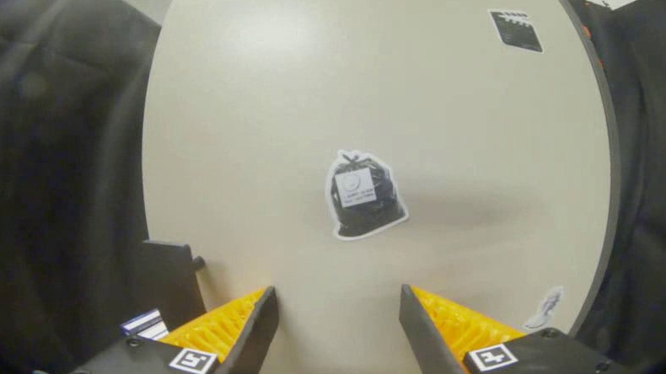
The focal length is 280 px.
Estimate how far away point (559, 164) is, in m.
0.141
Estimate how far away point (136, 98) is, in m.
0.630
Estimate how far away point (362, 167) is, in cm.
14.5
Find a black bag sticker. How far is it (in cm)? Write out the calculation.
Pixel: (362, 189)
Endpoints: (329, 202), (394, 178)
Span in pixels = sqrt((394 - 329)^2 + (202 - 178)^2) = 69 px
Actual span ≈ 3.7 cm
Distance from the camera = focal length * actual span / span in pixels = 280 * 3.7 / 69 = 15.0 cm
